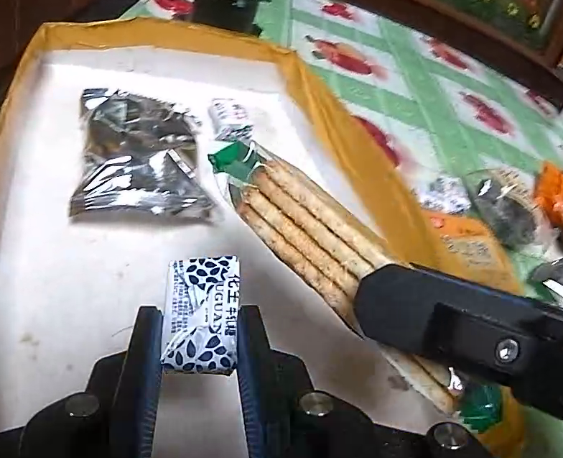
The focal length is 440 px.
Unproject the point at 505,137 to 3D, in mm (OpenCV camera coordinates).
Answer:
(277, -104, 482)

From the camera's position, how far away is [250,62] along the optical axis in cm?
30.2

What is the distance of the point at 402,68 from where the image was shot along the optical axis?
20.42 inches

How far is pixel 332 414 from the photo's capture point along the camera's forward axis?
81 millimetres

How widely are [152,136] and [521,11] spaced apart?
1599mm

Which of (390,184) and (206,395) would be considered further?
(390,184)

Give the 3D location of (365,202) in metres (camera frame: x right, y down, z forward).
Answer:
(0.047, -0.014, 0.245)

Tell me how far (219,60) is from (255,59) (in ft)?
0.086

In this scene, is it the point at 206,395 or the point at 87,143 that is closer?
the point at 206,395

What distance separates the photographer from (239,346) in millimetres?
112

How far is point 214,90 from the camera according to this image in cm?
30.5

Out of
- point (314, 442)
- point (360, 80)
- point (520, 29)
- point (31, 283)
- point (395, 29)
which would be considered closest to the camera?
point (314, 442)

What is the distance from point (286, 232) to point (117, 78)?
0.212 metres

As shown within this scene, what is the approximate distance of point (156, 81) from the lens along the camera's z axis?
11.21 inches

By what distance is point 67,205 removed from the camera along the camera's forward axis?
18.9 centimetres

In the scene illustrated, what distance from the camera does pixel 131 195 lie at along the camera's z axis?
18.3cm

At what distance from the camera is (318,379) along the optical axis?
180 mm

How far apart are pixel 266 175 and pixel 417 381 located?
0.232ft

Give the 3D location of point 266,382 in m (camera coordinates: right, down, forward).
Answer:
(-0.002, 0.033, 0.092)

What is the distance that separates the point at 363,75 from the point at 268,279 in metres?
0.319

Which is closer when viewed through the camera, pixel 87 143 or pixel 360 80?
pixel 87 143

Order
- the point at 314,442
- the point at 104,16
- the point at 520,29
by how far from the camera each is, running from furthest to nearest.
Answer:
the point at 520,29 > the point at 104,16 > the point at 314,442

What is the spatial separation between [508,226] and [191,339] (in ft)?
0.871
